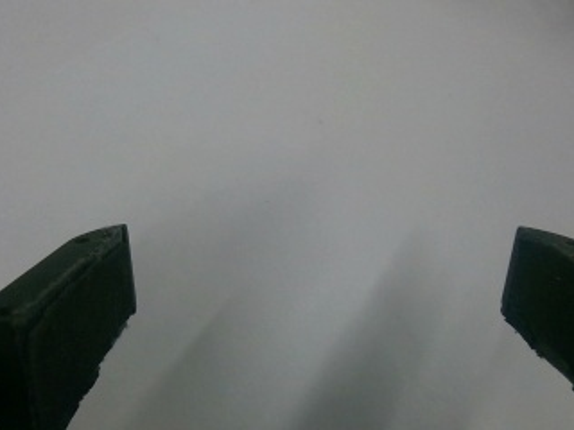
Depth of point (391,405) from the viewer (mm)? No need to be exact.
121 mm

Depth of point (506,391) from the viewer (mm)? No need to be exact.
127 mm

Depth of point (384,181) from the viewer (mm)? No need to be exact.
169 mm

